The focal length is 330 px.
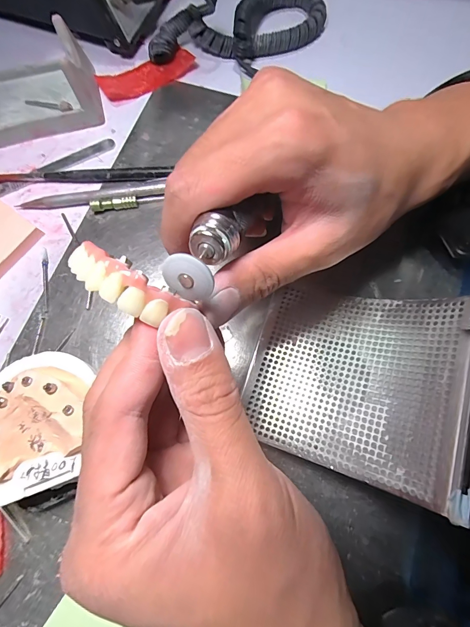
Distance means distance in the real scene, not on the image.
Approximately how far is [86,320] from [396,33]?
1.365 feet

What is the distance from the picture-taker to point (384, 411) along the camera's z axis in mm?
163

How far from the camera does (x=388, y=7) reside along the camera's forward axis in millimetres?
322

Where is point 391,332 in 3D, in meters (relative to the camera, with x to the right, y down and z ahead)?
(0.086, 0.010, 0.179)

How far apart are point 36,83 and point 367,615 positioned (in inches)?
16.62

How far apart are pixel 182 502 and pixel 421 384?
0.402 ft

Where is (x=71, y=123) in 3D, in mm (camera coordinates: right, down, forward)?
(-130, -151, 261)

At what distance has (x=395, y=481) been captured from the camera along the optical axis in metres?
0.147

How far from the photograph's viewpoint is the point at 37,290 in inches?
8.84

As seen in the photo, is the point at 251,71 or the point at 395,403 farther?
the point at 251,71

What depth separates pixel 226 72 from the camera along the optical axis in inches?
11.20

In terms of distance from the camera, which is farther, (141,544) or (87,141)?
(87,141)

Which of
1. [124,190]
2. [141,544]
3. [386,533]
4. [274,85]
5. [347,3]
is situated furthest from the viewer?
[347,3]

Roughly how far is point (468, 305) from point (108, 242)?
221mm

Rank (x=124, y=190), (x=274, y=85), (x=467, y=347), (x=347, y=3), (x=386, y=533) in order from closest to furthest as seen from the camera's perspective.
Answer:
(x=274, y=85) < (x=467, y=347) < (x=386, y=533) < (x=124, y=190) < (x=347, y=3)

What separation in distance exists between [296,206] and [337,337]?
9.0 centimetres

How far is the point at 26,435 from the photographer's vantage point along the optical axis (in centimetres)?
16.3

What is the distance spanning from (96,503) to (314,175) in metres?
0.127

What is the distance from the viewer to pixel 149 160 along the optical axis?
0.254 meters

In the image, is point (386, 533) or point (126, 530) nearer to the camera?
point (126, 530)

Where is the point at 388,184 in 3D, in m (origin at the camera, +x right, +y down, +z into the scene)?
(0.066, -0.055, 0.140)

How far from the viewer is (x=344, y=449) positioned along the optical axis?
0.547 feet

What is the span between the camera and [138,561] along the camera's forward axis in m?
0.087
